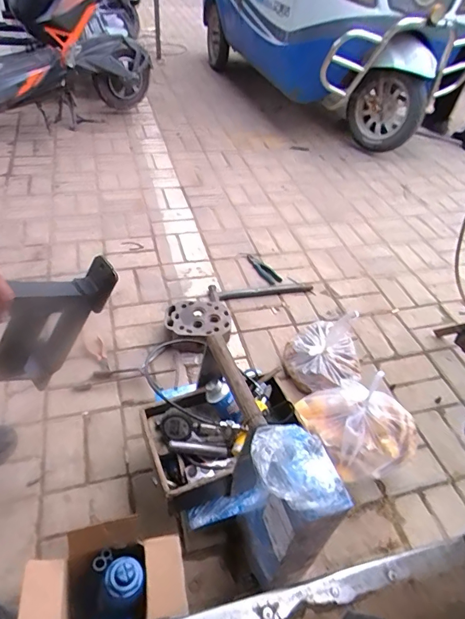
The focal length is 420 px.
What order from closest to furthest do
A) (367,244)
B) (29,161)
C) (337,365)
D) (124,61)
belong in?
(337,365) → (367,244) → (29,161) → (124,61)

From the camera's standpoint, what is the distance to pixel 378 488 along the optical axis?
3.326 ft

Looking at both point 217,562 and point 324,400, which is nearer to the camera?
point 217,562

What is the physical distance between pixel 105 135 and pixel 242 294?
1384 mm

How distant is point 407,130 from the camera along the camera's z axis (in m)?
2.27

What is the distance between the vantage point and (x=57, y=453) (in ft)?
3.35

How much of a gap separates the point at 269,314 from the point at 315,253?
1.415ft

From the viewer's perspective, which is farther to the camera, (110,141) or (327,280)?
(110,141)

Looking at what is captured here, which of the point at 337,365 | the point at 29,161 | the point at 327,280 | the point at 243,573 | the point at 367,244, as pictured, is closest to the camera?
the point at 243,573

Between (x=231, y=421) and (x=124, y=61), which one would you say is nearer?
(x=231, y=421)

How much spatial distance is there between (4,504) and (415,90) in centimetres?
248.4

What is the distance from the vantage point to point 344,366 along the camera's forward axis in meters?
1.23

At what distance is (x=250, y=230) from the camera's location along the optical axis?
69.25 inches

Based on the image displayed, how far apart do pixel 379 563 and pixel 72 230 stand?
4.995ft

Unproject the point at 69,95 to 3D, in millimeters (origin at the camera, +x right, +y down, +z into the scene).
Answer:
(-861, -1129, 2201)

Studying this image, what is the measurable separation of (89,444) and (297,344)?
652 millimetres

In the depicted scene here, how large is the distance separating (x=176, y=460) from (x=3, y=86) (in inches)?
77.29

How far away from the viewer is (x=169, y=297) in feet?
4.72

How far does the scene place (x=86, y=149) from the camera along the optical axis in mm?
2168

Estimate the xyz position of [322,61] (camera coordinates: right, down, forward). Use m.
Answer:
(0.438, -1.207, 2.027)

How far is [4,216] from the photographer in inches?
66.57

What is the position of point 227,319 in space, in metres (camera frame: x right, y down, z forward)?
(-0.015, 0.030, 1.277)

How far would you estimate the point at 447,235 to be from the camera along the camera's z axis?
1.90 m
